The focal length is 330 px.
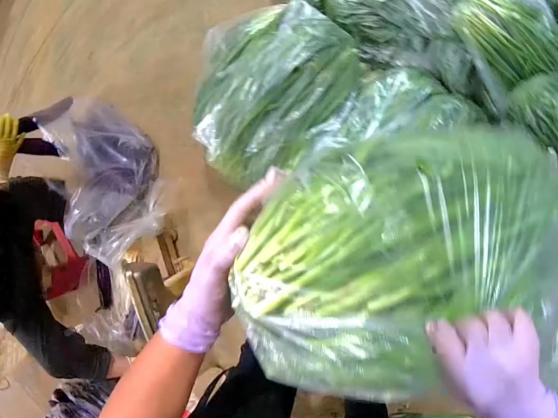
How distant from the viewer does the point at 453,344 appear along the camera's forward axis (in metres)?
0.187

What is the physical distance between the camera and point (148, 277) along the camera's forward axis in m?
0.631

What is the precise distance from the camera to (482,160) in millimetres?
279

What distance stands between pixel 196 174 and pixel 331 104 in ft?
1.725

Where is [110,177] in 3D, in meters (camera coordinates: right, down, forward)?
(-0.470, -0.093, 0.814)

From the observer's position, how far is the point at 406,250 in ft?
0.783

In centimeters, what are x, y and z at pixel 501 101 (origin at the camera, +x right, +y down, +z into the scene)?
(42.3, -21.8, 49.3)

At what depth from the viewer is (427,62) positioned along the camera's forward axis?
62.3cm

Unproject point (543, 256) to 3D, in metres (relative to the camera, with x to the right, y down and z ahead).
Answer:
(0.257, 0.042, 0.236)

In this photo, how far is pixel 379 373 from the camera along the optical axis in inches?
7.38

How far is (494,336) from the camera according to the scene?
172mm

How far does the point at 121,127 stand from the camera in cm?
89.8

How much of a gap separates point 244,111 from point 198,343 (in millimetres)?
476

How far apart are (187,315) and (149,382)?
80 mm

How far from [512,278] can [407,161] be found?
14.5 centimetres

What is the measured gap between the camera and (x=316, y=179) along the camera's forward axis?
8.74 inches
